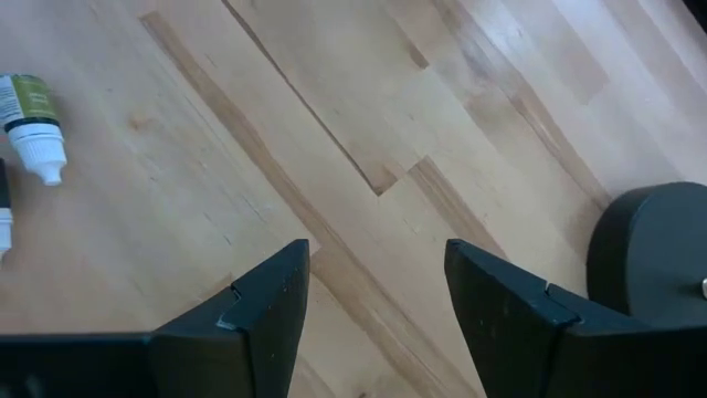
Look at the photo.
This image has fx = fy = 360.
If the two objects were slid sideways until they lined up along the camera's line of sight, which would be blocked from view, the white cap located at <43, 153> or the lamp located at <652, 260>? The lamp
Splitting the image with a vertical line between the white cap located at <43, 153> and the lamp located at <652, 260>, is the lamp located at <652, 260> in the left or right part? Right
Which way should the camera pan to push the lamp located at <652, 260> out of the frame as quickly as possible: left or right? Left
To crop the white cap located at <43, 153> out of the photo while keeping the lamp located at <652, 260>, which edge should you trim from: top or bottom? Top
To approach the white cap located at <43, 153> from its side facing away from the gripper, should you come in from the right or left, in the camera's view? Left
